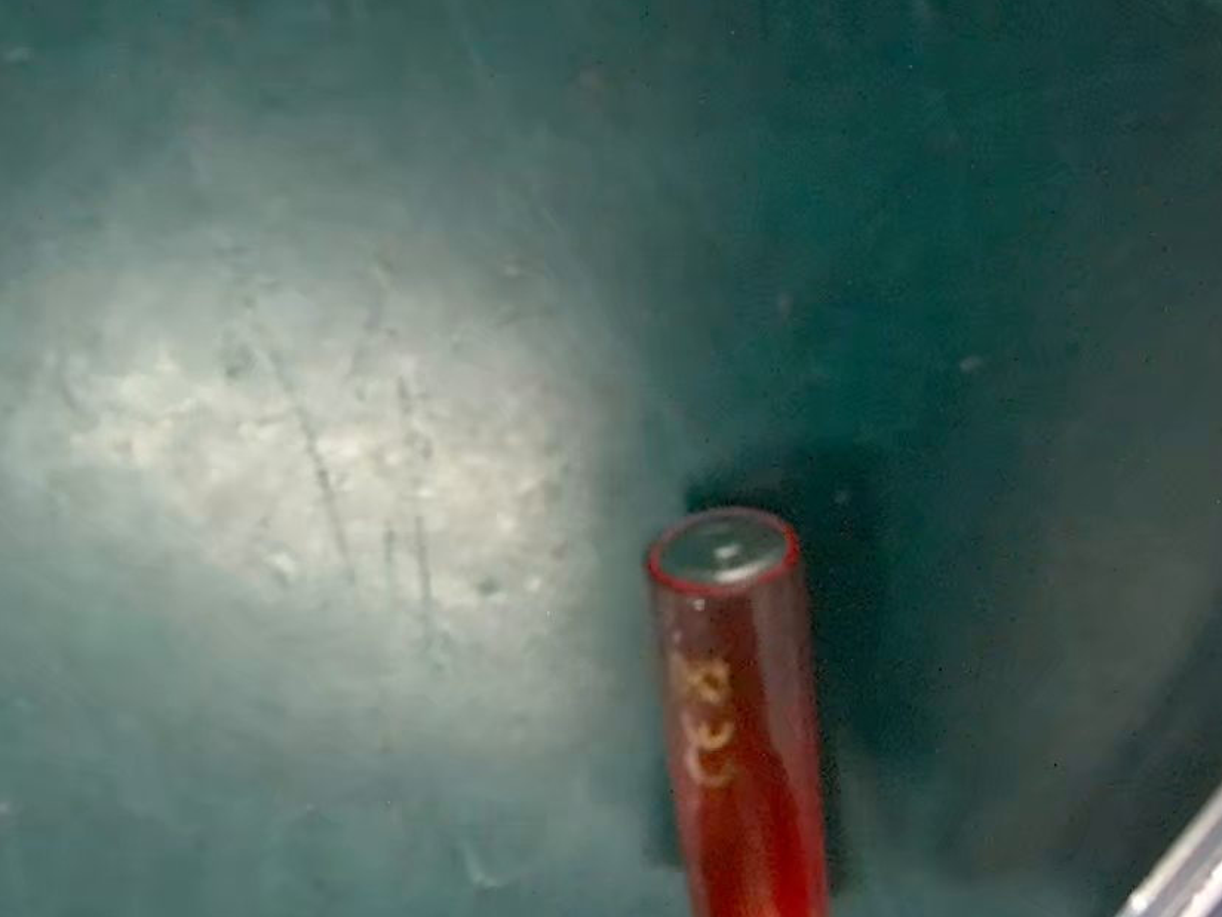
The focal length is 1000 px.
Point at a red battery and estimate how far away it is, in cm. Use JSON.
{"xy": [737, 767], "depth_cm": 9.0}
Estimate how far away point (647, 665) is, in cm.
10.2
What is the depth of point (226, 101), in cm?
8.4
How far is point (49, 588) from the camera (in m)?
0.101
